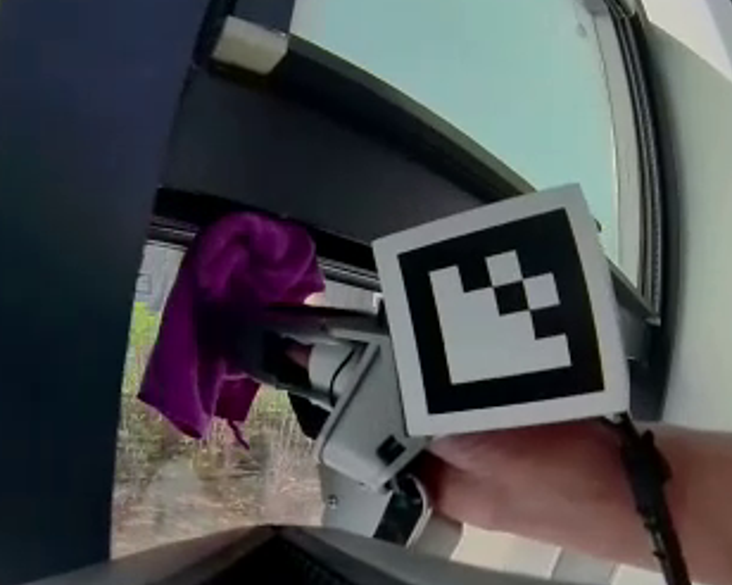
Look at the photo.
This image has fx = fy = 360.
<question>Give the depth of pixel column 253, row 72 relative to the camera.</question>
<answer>18.0 cm or so.</answer>
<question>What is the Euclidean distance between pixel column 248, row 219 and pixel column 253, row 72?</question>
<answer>Somewhere around 8.4 cm.</answer>
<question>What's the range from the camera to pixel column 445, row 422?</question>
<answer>I'd say 11.5 cm.</answer>
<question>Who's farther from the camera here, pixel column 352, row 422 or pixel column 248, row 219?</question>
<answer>Pixel column 248, row 219 is more distant.</answer>
